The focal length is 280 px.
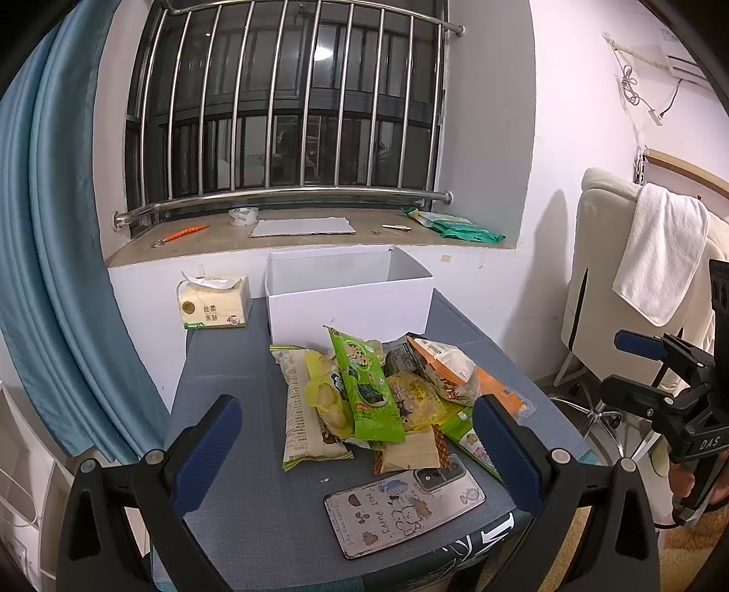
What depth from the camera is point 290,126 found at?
83.2cm

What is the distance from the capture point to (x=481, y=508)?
22.5 cm

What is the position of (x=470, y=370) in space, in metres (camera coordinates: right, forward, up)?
(0.114, 0.268, -0.056)

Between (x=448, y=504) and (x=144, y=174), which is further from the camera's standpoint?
(x=144, y=174)

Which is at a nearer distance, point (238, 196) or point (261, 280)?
point (261, 280)

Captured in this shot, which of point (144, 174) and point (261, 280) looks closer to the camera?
point (261, 280)

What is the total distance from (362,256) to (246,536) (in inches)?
21.72

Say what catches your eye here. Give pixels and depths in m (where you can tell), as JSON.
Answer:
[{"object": "green seaweed packet", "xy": [365, 383], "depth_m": 0.290}, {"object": "tissue pack", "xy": [214, 308], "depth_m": 0.466}, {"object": "grey-blue table", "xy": [228, 387], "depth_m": 0.365}, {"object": "towel", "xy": [656, 260]}, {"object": "open white box", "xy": [349, 294], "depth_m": 0.404}, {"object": "cartoon case", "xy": [406, 510], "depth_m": 0.223}]

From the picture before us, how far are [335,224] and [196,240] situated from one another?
0.387 metres

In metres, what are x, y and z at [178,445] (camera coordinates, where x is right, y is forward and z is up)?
(-0.056, 0.067, -0.041)

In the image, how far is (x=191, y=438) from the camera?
71mm

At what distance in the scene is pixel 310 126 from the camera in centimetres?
85.6

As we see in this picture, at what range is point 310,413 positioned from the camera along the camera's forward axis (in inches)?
11.75

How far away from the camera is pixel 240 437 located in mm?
294

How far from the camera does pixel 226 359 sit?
16.38 inches

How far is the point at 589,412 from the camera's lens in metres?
0.889

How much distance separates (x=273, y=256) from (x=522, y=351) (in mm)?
1035

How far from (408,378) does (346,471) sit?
0.448 ft
